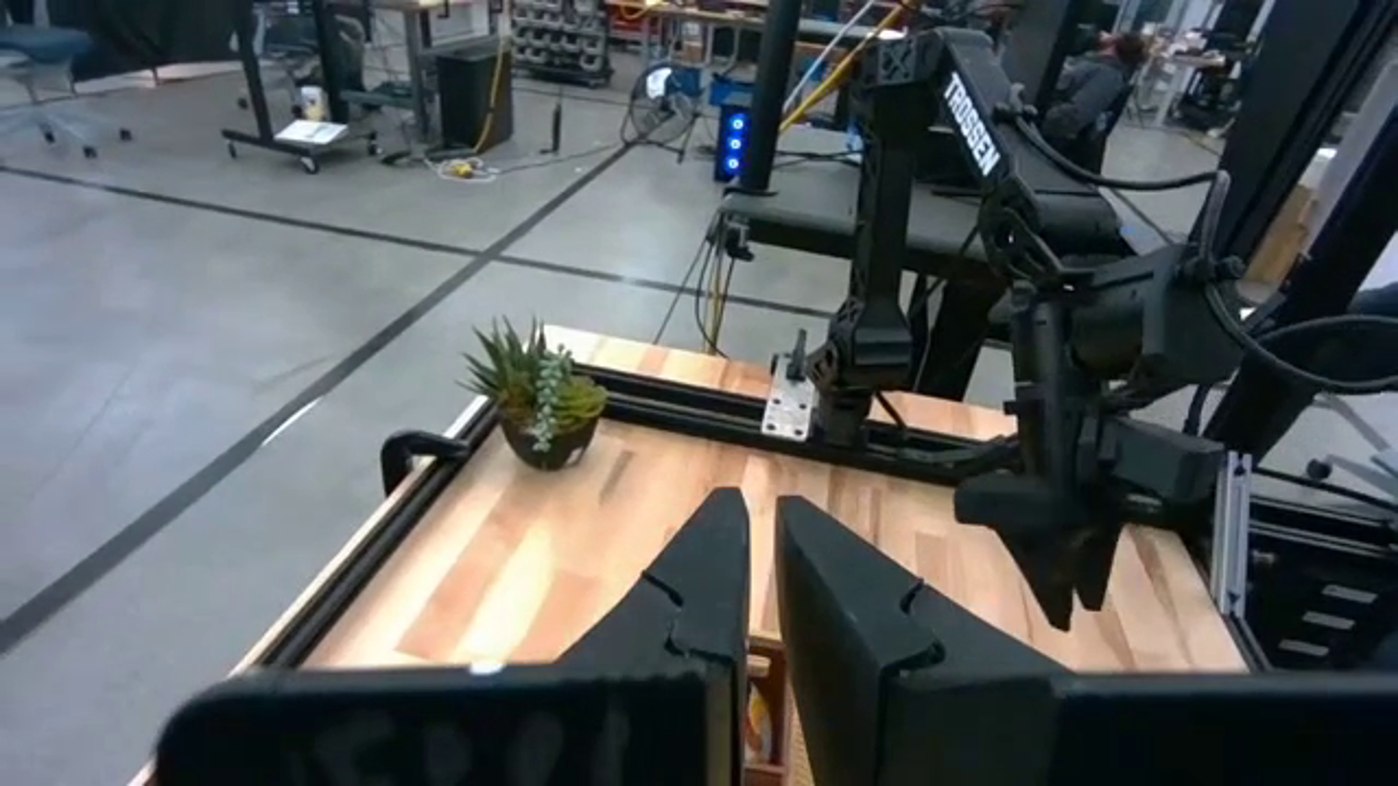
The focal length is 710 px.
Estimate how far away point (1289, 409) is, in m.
0.660
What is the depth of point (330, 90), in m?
3.994
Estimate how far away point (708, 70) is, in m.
5.149
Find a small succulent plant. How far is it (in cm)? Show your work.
Pixel: (551, 400)
Opposite edges: (478, 329), (578, 426)
Apparent size = √((578 - 478)² + (426 - 329)²) = 139 px
Real size ≈ 14.0 cm
Depth = focal length · real size / apparent size = 710 · 14.0 / 139 = 71.5 cm
